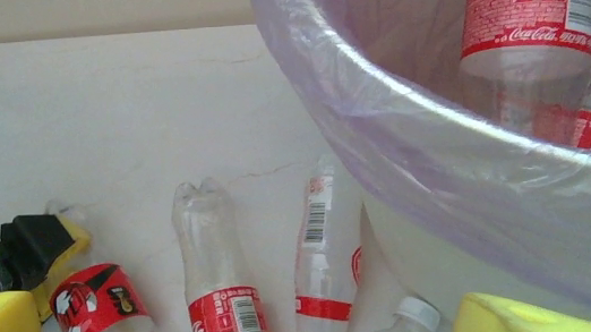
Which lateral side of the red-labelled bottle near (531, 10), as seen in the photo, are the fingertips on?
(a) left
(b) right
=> (a) left
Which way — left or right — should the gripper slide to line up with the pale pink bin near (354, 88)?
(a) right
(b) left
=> (a) right
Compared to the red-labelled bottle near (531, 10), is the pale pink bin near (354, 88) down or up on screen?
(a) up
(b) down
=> (b) down
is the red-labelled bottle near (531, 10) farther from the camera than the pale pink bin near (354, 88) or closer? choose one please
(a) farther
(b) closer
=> (a) farther
